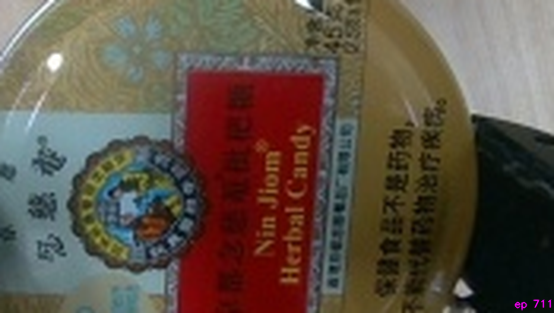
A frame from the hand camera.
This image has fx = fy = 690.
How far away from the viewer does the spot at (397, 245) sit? 3.6 in
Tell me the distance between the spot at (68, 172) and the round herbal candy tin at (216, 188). 0.7 in
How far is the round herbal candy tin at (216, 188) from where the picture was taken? 3.3 in
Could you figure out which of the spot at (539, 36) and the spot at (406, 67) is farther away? The spot at (539, 36)
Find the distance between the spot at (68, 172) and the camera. 3.1 in
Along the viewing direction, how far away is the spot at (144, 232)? 3.2 in
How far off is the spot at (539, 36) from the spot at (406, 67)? 7.2 in
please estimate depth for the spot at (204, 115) 3.2 in
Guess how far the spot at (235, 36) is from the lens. 3.1 in
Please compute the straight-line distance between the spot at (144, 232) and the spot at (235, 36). 1.0 in
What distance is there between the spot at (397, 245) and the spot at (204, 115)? 1.2 in
